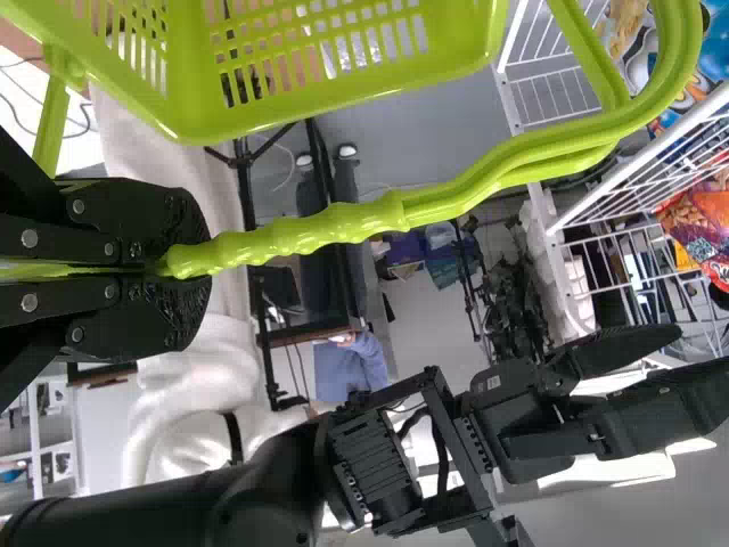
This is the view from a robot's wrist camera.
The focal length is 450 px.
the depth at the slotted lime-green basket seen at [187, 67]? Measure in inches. 13.0 inches
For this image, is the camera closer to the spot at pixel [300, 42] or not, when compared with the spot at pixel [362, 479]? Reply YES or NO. NO
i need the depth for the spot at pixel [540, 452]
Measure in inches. 10.1 inches
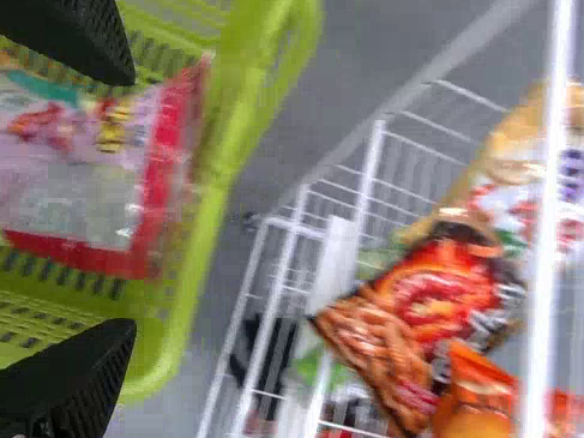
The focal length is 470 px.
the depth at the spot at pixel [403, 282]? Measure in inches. 17.9 inches
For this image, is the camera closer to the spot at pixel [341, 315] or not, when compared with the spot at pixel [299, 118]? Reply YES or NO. YES
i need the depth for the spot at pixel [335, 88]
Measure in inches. 53.5 inches
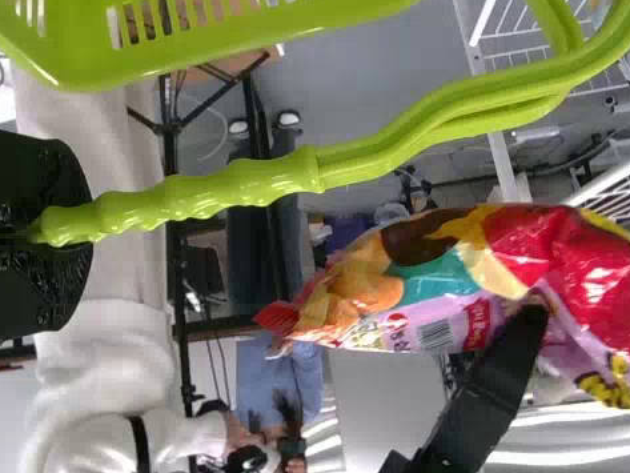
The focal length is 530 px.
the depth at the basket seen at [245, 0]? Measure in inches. 13.3 inches
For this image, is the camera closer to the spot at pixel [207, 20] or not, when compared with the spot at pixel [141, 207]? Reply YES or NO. NO
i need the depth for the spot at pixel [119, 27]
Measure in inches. 13.5 inches
